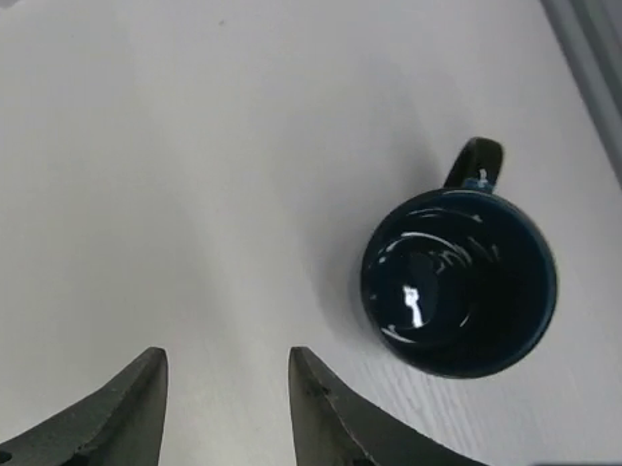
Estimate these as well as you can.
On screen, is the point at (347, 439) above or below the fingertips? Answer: Below
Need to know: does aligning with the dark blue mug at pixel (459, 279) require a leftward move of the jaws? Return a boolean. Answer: False
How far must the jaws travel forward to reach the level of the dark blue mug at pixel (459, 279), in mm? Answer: About 118 millimeters
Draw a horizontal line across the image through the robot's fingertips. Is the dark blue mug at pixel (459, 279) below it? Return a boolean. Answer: False
